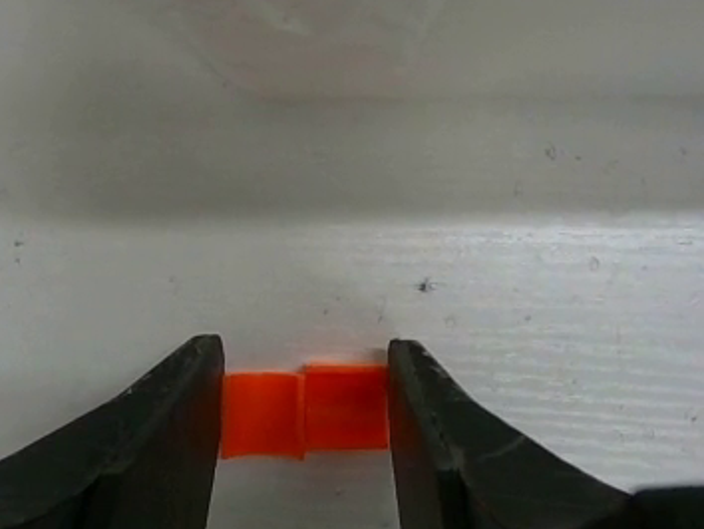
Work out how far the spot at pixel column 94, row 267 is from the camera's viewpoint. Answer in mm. approximately 153 millimetres
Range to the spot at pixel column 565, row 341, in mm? approximately 156 millimetres
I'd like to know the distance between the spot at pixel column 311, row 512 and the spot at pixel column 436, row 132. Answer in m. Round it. approximately 0.08 metres
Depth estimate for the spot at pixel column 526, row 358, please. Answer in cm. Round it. approximately 15 centimetres
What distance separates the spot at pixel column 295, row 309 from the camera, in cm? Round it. approximately 15 centimetres
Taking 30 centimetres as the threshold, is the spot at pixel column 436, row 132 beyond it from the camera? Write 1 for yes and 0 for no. 0
